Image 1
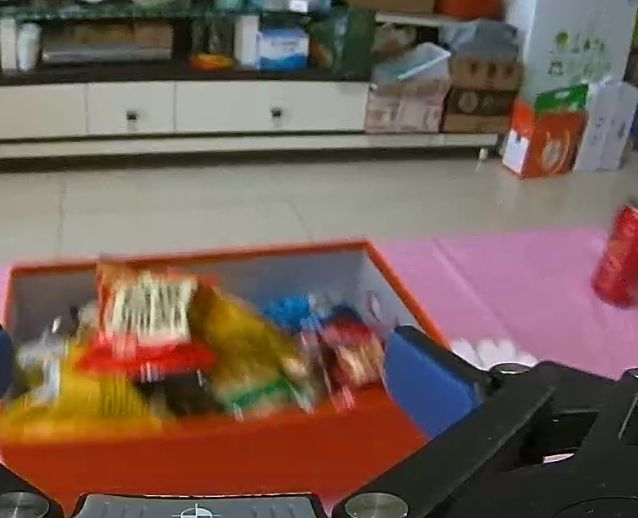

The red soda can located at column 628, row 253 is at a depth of 615 millimetres.
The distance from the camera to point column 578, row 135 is 1957 millimetres.
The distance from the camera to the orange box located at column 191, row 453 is 317 millimetres.
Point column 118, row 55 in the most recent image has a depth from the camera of 1510 millimetres.
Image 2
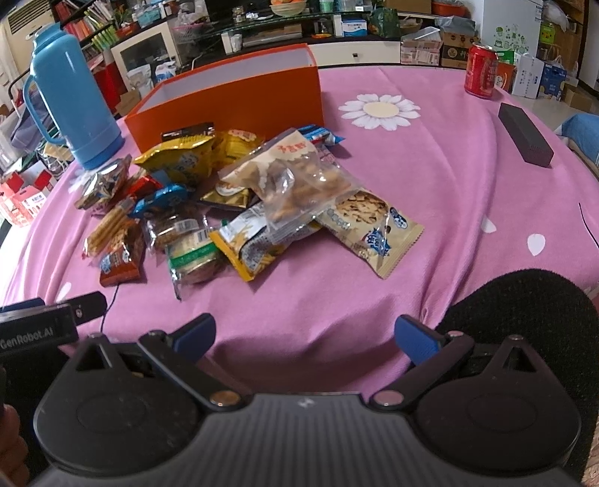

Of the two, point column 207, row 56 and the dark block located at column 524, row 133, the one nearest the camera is the dark block located at column 524, row 133.
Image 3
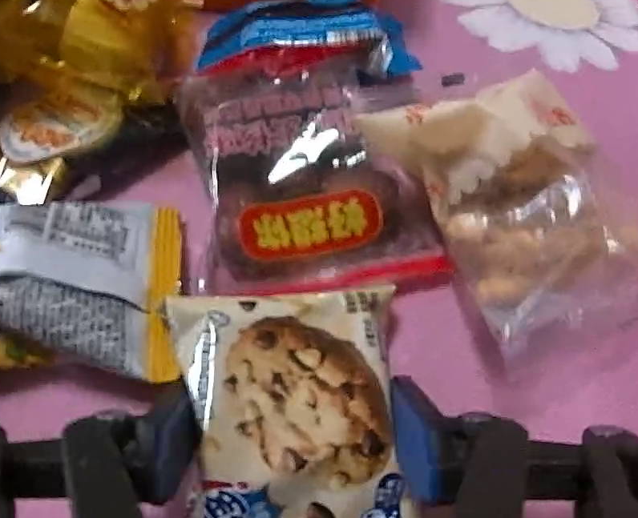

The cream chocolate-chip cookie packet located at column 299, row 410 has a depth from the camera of 121 millimetres.
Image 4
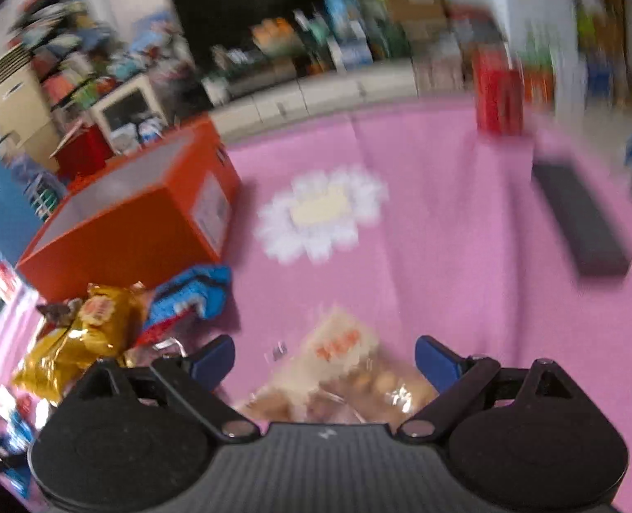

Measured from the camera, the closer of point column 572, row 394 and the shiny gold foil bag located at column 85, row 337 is point column 572, row 394.
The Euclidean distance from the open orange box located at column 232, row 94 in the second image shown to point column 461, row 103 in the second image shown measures 395 millimetres.
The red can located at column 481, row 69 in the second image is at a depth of 377 millimetres.
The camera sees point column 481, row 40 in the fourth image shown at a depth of 1068 millimetres.
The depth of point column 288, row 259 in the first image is 476 millimetres.
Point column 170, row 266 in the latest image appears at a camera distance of 258 millimetres.
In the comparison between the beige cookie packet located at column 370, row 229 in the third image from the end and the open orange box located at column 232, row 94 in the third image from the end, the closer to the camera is the beige cookie packet.
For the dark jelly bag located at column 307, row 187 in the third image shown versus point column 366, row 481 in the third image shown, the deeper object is the dark jelly bag located at column 307, row 187 in the third image shown.
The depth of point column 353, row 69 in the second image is 536 millimetres.
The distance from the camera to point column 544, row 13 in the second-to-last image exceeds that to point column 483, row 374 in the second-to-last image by 122 millimetres.
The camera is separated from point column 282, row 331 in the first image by 416 millimetres.
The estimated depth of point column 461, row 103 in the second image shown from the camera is 405 millimetres.
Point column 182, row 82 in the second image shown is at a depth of 411 millimetres.
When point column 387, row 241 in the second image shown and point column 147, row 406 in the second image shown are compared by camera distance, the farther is point column 387, row 241 in the second image shown.
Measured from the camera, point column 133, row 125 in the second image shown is 316 millimetres away.
